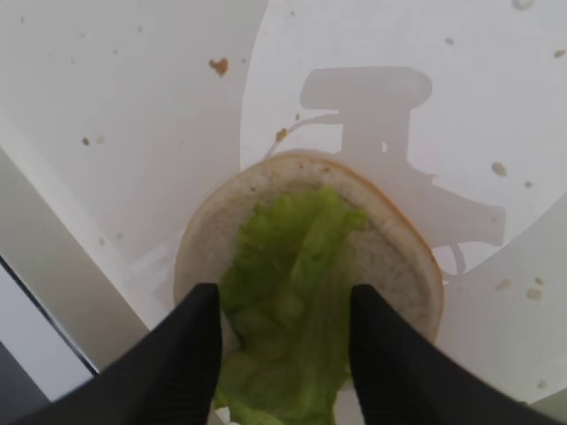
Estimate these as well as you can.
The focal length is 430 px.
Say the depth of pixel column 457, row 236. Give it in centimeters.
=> 14.3 centimeters
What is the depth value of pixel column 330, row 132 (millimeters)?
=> 142 millimeters
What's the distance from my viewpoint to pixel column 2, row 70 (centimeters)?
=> 15.7 centimeters
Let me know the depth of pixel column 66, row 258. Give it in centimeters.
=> 16.4 centimeters
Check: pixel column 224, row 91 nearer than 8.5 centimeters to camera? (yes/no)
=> no
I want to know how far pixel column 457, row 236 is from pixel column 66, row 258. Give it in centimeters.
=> 14.1 centimeters
